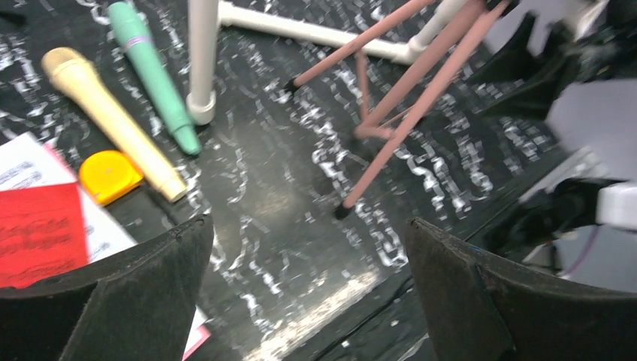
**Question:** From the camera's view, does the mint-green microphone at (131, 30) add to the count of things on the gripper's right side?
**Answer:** No.

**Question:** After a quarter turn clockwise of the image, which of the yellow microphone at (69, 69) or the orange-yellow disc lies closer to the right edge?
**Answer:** The yellow microphone.

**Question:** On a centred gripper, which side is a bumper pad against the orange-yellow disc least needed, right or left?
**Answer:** Right.

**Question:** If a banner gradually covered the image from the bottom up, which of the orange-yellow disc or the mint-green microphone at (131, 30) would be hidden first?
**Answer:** The orange-yellow disc.

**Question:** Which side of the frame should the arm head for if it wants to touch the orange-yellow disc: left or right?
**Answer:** Left.

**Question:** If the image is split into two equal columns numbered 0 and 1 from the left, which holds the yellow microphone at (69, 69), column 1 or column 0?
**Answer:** Column 0.

